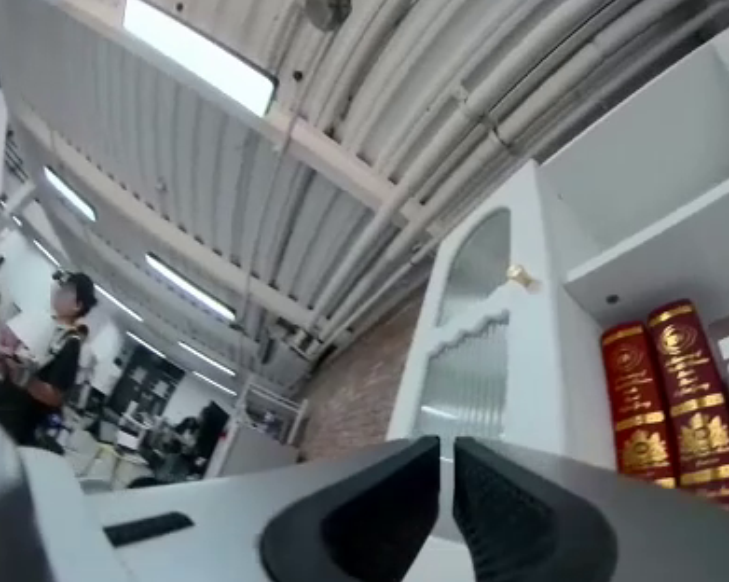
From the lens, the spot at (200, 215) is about 2.79 m away.
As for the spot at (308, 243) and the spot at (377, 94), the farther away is the spot at (308, 243).
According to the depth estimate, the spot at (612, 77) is 0.59 m from the camera.
